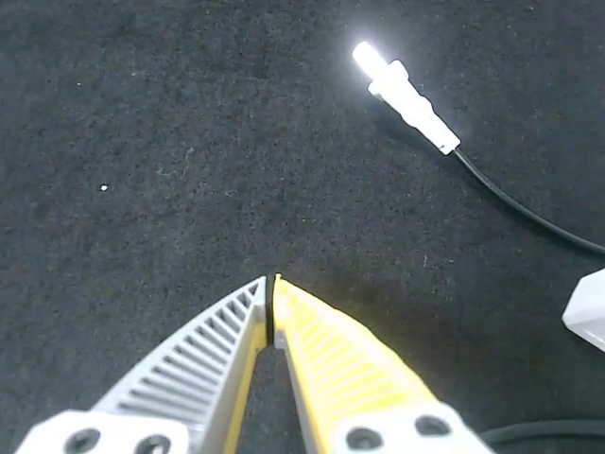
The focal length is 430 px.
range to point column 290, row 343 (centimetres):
10.5
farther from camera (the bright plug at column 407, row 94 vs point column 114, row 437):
bright plug at column 407, row 94
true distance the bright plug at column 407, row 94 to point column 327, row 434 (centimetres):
12.2
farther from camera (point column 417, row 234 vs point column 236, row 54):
point column 236, row 54
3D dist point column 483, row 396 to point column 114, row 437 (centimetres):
11.9
